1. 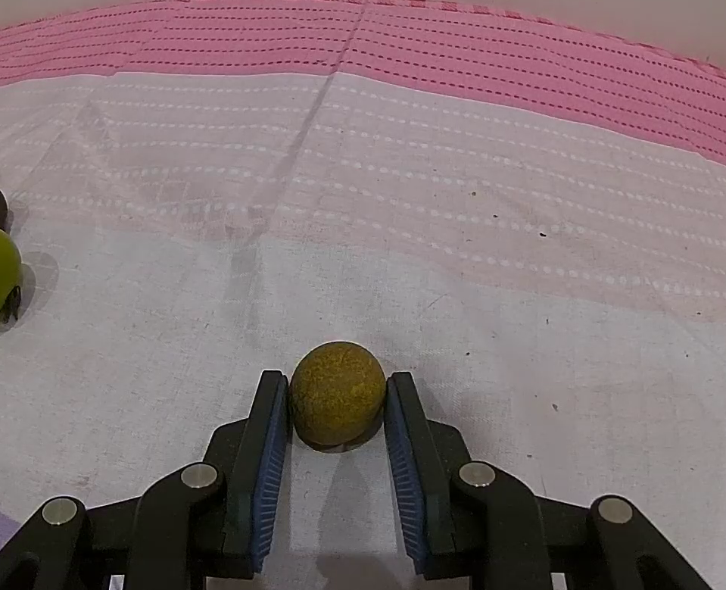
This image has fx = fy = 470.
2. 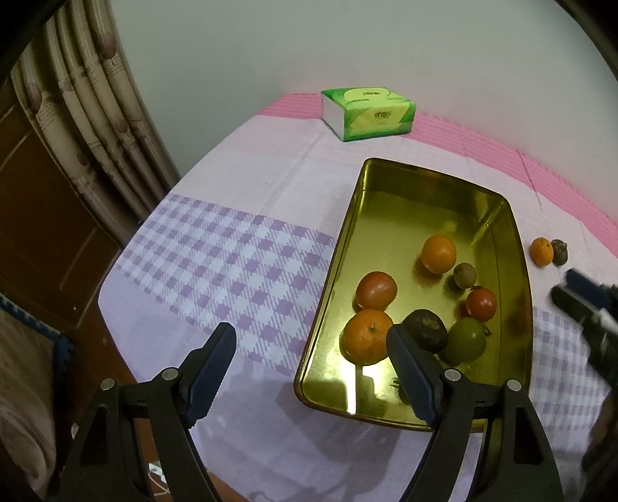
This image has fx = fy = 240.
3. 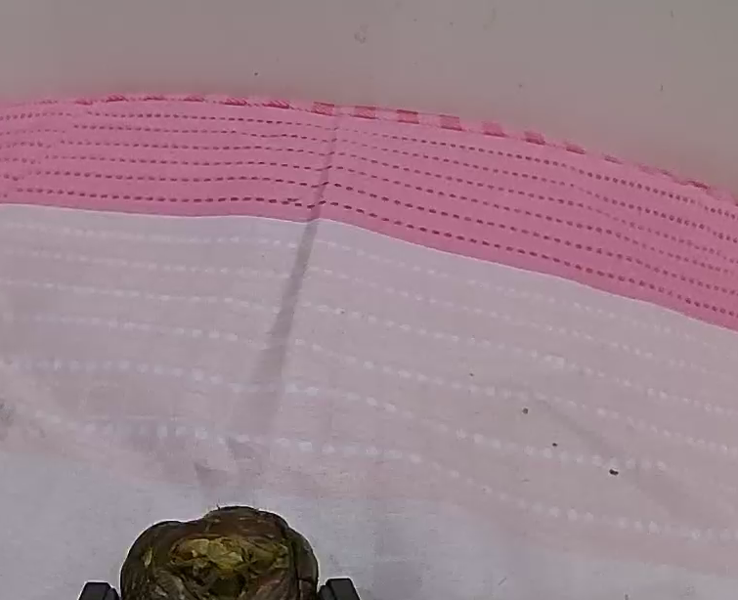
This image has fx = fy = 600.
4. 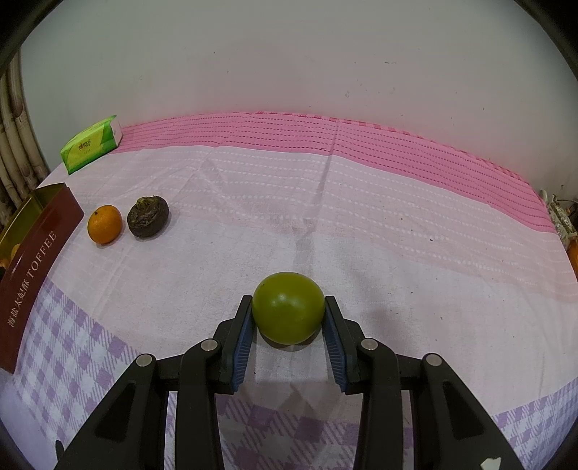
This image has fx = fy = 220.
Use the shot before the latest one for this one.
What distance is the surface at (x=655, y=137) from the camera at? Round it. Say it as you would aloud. thirty-six centimetres
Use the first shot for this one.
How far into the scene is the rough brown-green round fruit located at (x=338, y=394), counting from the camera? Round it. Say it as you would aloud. eleven centimetres
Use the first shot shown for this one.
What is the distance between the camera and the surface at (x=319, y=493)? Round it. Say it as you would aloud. eleven centimetres
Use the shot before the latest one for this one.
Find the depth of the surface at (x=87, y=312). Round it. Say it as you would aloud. eighteen centimetres
